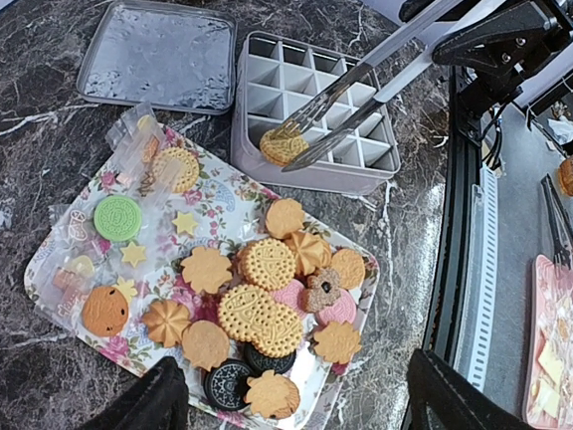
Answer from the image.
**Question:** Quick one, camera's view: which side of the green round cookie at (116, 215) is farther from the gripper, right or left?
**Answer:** left

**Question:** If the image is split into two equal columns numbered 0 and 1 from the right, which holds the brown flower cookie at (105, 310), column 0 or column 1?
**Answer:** column 1

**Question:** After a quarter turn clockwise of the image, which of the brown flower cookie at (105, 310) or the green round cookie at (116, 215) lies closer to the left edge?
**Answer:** the brown flower cookie

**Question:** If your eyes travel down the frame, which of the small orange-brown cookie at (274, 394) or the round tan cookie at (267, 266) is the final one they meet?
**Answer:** the small orange-brown cookie

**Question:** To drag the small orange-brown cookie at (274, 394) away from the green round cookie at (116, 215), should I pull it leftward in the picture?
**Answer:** no

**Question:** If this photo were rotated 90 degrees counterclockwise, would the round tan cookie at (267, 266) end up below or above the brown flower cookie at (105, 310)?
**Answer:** above

